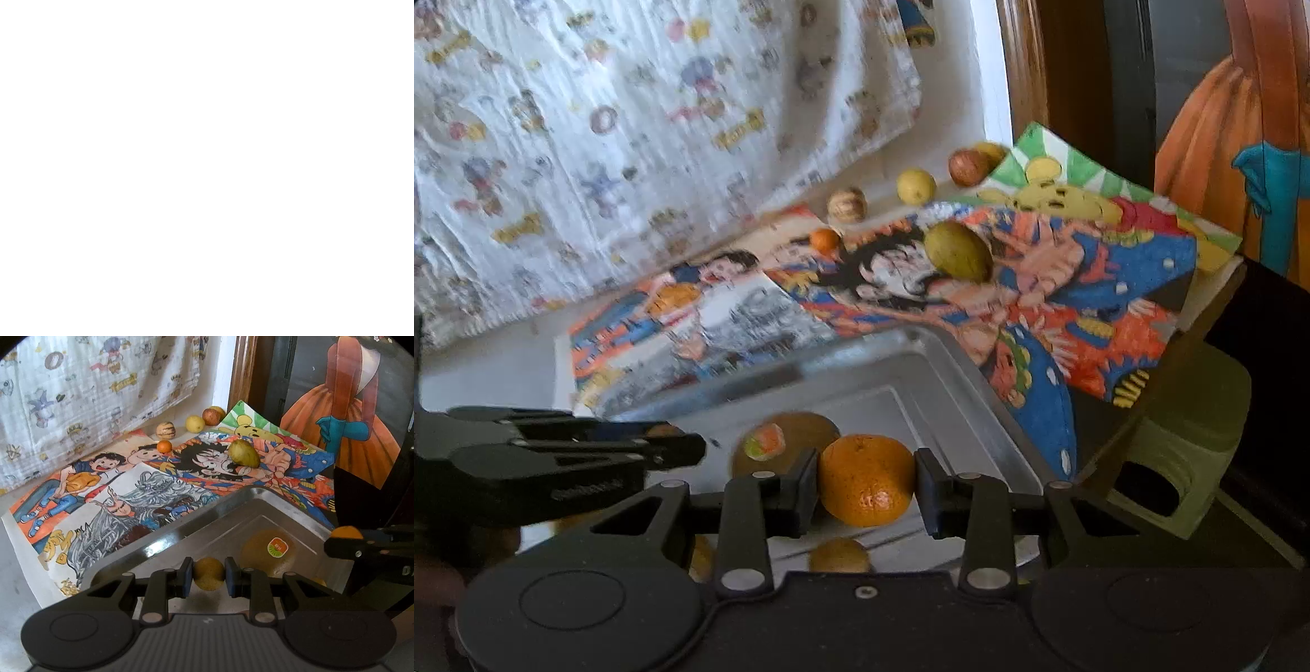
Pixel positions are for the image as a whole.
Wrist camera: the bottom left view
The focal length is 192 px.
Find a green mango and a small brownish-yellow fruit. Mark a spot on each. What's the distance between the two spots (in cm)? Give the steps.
Green mango: pixel (244, 454), depth ≈ 37.4 cm
Small brownish-yellow fruit: pixel (208, 574), depth ≈ 13.5 cm
Difference in the image plane ≈ 18.4 cm
Depth difference = 37.4 − 13.5 = 23.9 cm
Distance = √(difference in the image plane² + depth difference²) = √(18.4² + 23.9²) = 30.2 cm
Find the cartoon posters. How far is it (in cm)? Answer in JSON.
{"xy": [109, 491], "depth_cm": 28.3}
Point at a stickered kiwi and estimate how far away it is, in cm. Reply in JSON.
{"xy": [268, 552], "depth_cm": 17.2}
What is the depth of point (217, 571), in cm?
13.6
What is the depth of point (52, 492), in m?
0.264
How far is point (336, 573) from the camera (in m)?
0.202
